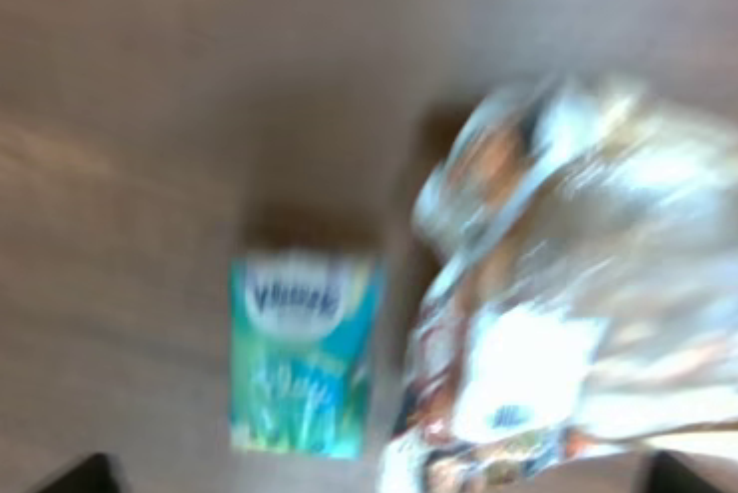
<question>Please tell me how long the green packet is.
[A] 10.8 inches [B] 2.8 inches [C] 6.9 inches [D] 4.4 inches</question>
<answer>[B]</answer>
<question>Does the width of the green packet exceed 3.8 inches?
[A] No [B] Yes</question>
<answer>[A]</answer>
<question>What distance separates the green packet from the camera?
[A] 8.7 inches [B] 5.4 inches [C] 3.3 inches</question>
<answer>[A]</answer>
